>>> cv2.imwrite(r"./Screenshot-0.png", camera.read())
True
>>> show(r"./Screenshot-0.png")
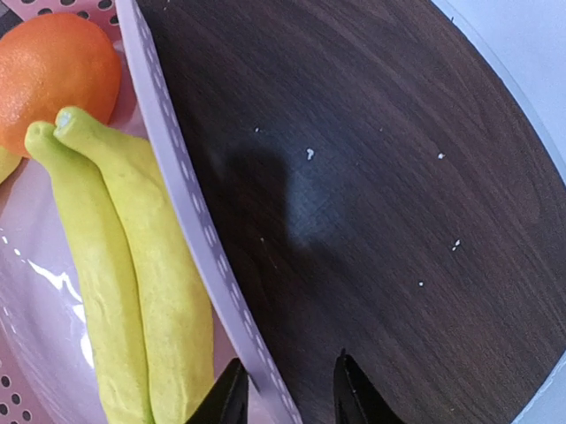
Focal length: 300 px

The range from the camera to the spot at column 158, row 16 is 6.1 inches.
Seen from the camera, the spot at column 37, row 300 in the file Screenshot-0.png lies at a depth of 5.7 inches.
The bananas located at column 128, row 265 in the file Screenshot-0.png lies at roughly 3.9 inches from the camera.
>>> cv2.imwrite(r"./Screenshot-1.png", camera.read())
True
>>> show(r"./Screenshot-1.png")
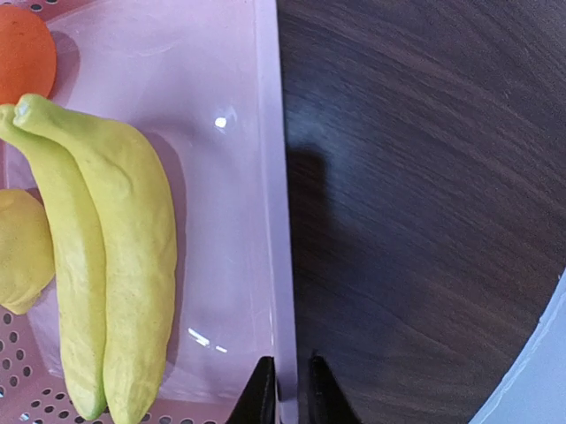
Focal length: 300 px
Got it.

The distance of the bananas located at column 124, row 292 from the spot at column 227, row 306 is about 2.5 inches.
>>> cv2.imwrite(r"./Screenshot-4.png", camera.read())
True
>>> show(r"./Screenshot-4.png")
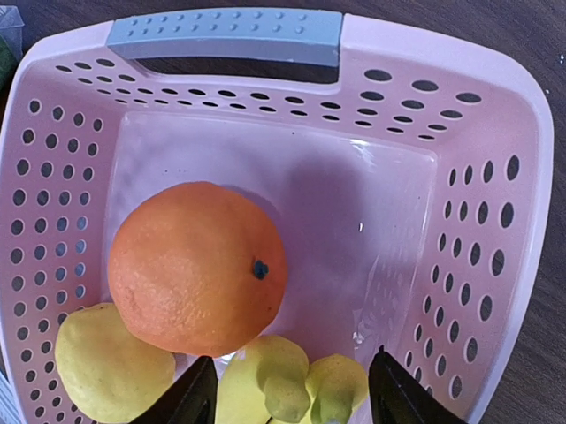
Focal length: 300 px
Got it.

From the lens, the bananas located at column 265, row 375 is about 3.9 inches away.
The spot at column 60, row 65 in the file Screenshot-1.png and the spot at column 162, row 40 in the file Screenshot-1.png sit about 2.7 inches from each other.
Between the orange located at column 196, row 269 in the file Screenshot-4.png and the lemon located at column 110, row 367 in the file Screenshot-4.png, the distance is 3.3 inches.
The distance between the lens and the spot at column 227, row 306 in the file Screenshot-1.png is 6.0 inches.
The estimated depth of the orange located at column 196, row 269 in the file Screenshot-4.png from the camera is 3.6 inches.
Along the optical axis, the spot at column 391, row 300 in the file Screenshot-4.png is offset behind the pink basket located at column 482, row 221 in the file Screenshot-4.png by 2.2 inches.
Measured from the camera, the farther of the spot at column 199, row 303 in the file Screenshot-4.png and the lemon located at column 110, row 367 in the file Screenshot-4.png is the lemon located at column 110, row 367 in the file Screenshot-4.png.
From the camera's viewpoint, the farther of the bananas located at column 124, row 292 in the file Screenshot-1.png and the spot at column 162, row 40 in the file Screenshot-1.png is the spot at column 162, row 40 in the file Screenshot-1.png.
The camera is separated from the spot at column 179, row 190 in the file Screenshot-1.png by 5.6 inches.
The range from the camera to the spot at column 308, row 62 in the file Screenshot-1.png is 5.7 inches.
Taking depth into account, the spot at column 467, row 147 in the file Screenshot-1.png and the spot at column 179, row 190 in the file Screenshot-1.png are 6.2 inches apart.
